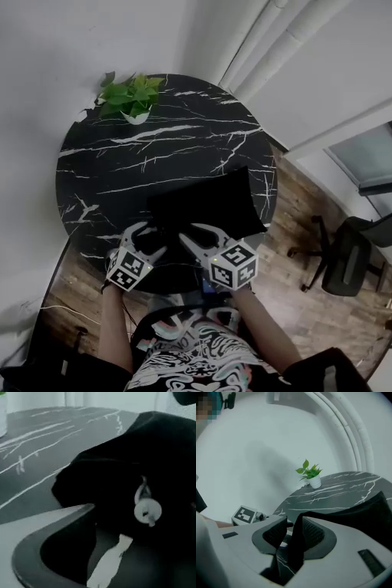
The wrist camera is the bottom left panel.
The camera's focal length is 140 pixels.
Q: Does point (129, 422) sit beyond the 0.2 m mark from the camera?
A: Yes.
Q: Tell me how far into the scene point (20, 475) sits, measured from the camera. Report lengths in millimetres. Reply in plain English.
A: The distance from the camera to point (20, 475) is 221 mm.
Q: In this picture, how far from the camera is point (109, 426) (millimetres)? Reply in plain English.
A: The camera sees point (109, 426) at a depth of 371 mm.
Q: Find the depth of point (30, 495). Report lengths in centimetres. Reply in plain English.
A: The depth of point (30, 495) is 19.4 cm.
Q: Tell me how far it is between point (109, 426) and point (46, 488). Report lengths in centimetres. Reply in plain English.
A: The distance of point (109, 426) from point (46, 488) is about 26.3 cm.
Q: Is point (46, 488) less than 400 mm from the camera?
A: Yes.
